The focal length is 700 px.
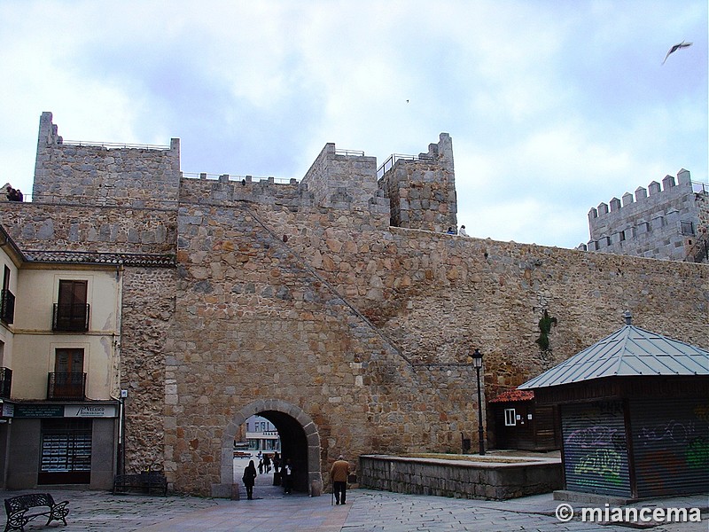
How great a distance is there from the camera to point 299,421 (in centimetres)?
1688

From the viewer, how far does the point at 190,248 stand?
57.1 ft

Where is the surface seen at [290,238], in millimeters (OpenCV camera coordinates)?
(-1790, -753, 19422)

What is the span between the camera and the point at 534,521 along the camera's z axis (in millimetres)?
8969

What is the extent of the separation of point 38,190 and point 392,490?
50.7 feet

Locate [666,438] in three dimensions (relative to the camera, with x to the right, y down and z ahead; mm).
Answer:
(4223, 2330, 9422)

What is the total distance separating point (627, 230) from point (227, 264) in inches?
810

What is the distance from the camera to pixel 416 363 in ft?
66.1

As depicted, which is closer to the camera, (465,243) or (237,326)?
(237,326)

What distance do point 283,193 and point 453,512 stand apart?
55.6 feet

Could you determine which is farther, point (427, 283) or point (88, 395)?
point (427, 283)

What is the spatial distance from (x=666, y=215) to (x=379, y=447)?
737 inches

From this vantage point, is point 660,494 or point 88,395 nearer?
point 660,494

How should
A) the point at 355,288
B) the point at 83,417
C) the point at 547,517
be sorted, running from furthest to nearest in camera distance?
the point at 355,288 > the point at 83,417 > the point at 547,517

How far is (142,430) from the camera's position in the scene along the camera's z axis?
1612cm

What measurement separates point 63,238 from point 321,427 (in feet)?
28.7

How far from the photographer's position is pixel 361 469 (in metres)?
17.0

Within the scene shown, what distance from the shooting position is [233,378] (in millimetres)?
16734

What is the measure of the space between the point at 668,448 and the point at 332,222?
40.2 ft

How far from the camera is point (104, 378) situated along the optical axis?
16438 millimetres

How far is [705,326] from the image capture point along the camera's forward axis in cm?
2628

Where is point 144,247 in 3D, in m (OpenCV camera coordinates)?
(-5.84, -0.51, 19.41)

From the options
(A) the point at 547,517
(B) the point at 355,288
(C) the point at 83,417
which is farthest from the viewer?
(B) the point at 355,288
